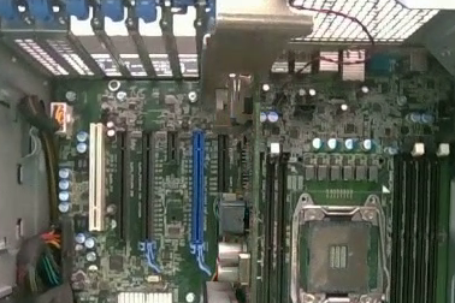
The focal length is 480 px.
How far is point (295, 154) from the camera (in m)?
0.39
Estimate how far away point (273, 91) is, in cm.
38.4
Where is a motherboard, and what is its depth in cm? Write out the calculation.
Pixel: (303, 198)
Edge pixels: (75, 234), (447, 239)
Apparent size = √((447 - 75)² + (239 - 234)²) = 372 px
Physical size ≈ 30.4 cm
Distance = focal length · physical size / apparent size = 480 · 30.4 / 372 = 39.2 cm
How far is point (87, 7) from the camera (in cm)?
26.8
